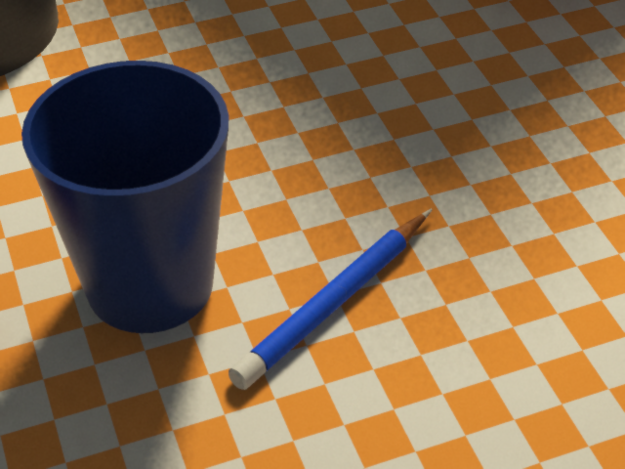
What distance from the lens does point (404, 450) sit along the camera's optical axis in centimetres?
44.6

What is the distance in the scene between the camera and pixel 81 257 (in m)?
0.454

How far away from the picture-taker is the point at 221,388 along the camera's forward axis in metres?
0.467

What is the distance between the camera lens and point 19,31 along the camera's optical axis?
596 millimetres

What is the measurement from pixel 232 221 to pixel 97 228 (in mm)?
109

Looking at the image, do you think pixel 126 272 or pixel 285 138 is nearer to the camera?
pixel 126 272

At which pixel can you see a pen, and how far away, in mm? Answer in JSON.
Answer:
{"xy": [322, 304], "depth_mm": 484}

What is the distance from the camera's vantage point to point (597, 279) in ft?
1.660

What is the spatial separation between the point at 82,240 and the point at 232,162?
13.0 centimetres

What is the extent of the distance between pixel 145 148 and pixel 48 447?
12.6cm

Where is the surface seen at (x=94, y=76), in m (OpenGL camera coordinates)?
(-0.085, 0.061, -0.464)

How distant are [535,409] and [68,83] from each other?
0.220m

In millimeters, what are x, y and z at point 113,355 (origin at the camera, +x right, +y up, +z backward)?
(-80, -49, -478)

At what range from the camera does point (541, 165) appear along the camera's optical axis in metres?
0.556

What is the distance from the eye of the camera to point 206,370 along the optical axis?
473 millimetres

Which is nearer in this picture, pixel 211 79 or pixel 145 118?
pixel 145 118

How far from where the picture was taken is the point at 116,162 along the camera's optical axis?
1.610 ft

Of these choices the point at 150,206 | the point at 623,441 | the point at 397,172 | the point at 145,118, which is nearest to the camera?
the point at 150,206
